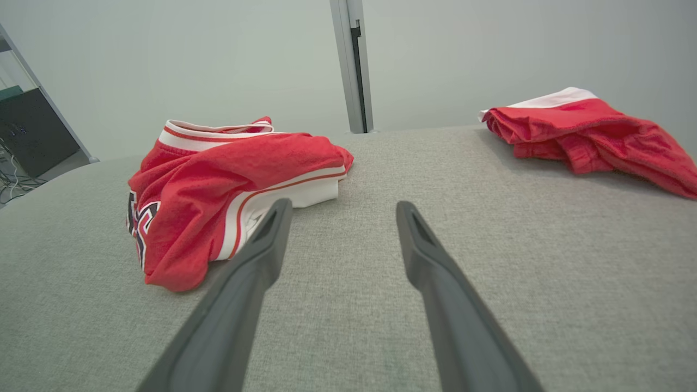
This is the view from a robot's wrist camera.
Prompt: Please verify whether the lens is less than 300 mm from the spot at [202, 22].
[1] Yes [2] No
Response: [2] No

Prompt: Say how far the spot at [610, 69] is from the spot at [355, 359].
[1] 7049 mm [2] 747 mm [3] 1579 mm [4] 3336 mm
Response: [2] 747 mm

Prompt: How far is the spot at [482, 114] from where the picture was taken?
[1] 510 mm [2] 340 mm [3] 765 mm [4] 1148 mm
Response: [2] 340 mm

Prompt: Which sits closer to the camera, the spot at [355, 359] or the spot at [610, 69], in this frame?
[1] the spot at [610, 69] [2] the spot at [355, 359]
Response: [2] the spot at [355, 359]

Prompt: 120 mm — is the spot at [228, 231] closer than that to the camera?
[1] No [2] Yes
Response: [1] No

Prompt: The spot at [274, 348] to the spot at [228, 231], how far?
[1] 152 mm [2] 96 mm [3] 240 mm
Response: [2] 96 mm

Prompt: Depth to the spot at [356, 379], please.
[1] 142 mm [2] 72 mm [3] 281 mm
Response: [1] 142 mm

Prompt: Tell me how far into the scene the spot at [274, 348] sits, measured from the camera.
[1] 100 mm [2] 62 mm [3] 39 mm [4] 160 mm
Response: [4] 160 mm

